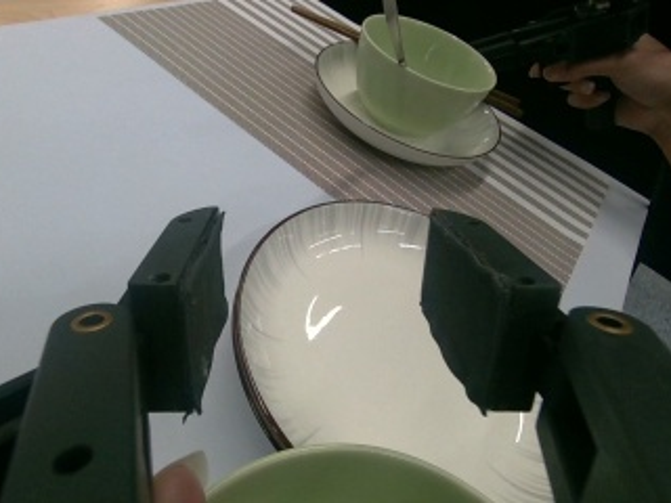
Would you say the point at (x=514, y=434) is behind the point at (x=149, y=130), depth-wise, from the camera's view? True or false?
false

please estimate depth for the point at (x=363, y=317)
25.7 cm

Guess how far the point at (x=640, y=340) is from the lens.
6.9 cm

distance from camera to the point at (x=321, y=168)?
35.1 cm

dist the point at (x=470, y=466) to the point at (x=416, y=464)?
10.8 cm

